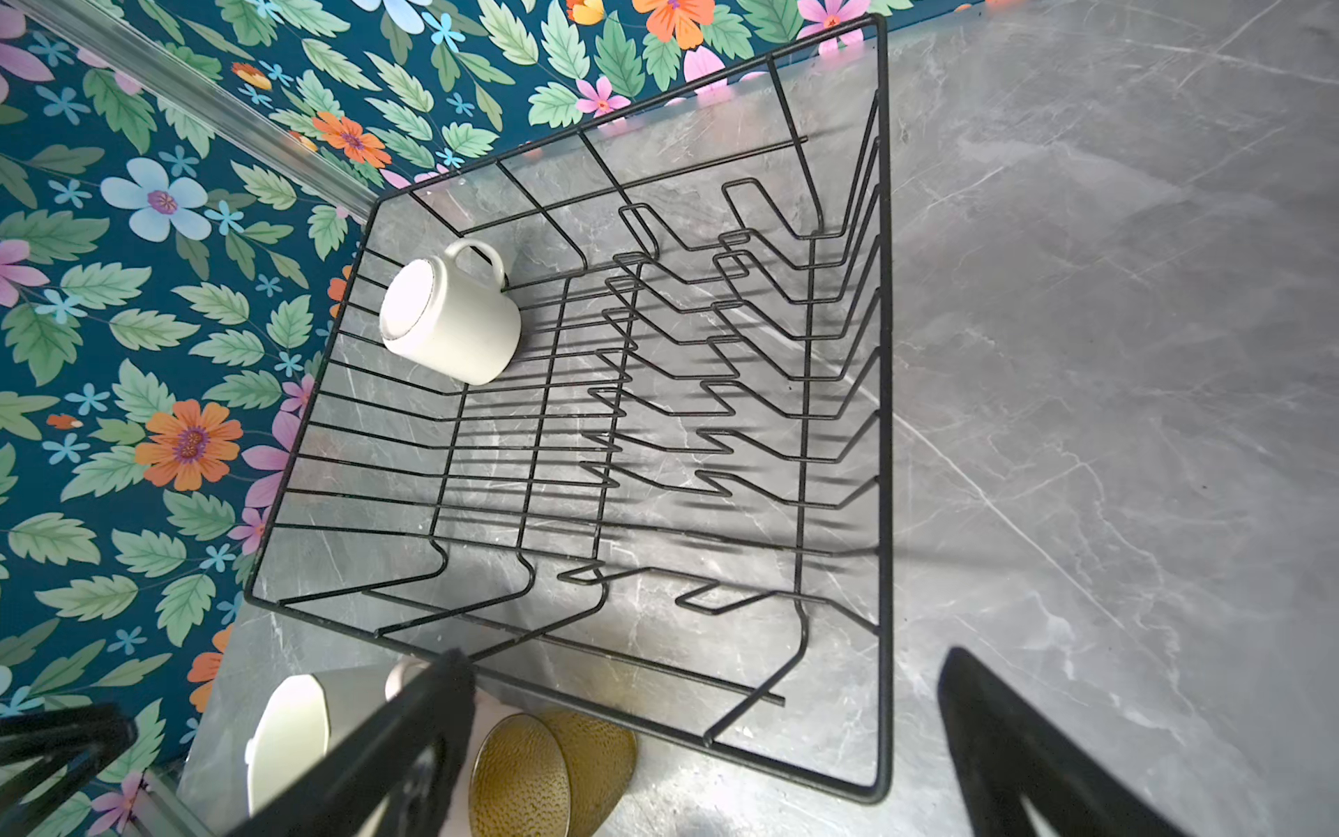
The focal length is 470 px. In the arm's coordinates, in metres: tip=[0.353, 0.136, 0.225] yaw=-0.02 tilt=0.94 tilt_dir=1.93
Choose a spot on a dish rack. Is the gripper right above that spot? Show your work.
Dish rack: at (621, 518)
Going straight down, the gripper lands at: (859, 635)
Gap right in the picture ≈ -0.164 m
Gap up in the picture ≈ 0.071 m
Picture right, in the arm's axes = (cos(yaw), sin(yaw)) = (cos(-0.02), sin(-0.02)) = (1.000, -0.020)
Picture up, in the arm's axes = (-sin(yaw), cos(yaw)) = (0.020, 1.000)
Move = gap right · picture right + gap up · picture up = -0.164 · (1.000, -0.020) + 0.071 · (0.020, 1.000) = (-0.163, 0.074) m
New position = tip + move = (0.353, 0.136) + (-0.163, 0.074) = (0.190, 0.210) m
Distance to move = √((-0.163)² + 0.074²) = 0.179 m
Lined up (within 0.02 m)? 0.179 ≥ 0.02, so no
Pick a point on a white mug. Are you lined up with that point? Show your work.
White mug: at (448, 318)
Going straight down, the gripper lands at: (859, 635)
Gap right in the picture ≈ -0.273 m
Gap up in the picture ≈ 0.211 m
Picture right, in the arm's axes = (cos(yaw), sin(yaw)) = (cos(-0.02), sin(-0.02)) = (1.000, -0.020)
Picture up, in the arm's axes = (-sin(yaw), cos(yaw)) = (0.020, 1.000)
Move = gap right · picture right + gap up · picture up = -0.273 · (1.000, -0.020) + 0.211 · (0.020, 1.000) = (-0.269, 0.216) m
New position = tip + move = (0.353, 0.136) + (-0.269, 0.216) = (0.084, 0.352) m
Distance to move = √((-0.269)² + 0.216²) = 0.345 m
Lined up (within 0.02 m)? 0.345 ≥ 0.02, so no
